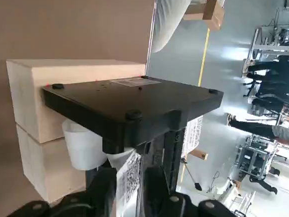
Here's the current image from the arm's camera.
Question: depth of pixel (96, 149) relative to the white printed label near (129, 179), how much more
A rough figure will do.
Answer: 0.04 m

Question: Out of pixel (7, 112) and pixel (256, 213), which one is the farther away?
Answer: Pixel (256, 213)

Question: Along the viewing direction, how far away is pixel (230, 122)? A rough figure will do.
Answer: 3.98 m

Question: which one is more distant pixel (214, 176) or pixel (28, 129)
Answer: Pixel (214, 176)

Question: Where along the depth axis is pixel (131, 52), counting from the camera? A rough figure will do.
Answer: 0.46 m

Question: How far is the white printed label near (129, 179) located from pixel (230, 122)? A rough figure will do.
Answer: 4.21 m

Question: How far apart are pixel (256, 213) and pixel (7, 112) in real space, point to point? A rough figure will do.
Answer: 5.57 m

